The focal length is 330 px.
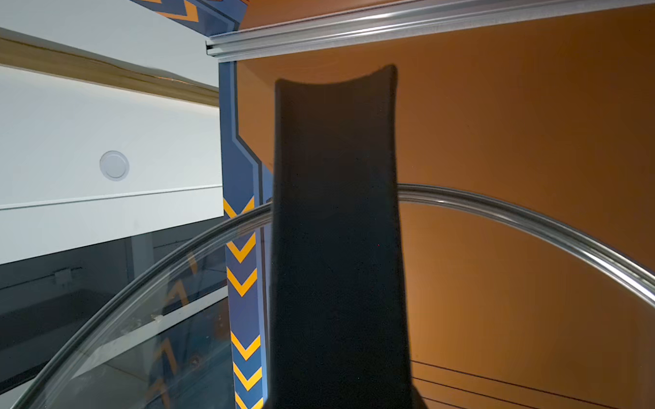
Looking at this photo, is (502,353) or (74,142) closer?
(502,353)

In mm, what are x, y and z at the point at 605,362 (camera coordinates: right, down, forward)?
(474, 251, 519)

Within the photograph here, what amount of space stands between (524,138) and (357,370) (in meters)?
0.588

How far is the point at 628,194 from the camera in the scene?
0.483 metres

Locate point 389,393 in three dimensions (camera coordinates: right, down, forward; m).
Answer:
(0.013, 0.038, 0.068)

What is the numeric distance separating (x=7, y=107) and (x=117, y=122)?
0.402 metres

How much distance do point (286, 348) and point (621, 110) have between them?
2.076ft

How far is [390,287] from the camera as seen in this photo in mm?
76

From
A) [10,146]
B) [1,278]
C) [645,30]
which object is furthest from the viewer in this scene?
[1,278]

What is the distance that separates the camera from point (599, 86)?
0.488 metres

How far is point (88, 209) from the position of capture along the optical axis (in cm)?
158.4

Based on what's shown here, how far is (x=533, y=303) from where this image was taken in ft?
1.829

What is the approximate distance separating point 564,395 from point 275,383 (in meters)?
0.708

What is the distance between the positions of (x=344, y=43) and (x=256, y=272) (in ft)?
1.720

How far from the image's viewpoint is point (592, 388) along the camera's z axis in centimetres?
53.0

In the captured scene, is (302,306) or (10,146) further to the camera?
(10,146)

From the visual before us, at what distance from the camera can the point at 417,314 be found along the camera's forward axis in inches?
25.69

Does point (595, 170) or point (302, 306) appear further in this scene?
point (595, 170)

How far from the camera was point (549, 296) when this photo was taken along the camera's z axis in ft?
1.788

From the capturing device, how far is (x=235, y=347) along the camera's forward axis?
87.2 cm

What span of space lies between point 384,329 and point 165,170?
2.088 metres

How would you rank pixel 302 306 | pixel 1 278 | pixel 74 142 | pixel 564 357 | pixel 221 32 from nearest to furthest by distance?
pixel 302 306, pixel 564 357, pixel 221 32, pixel 74 142, pixel 1 278

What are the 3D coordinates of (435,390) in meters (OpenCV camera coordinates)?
(0.225, 0.362, 0.653)
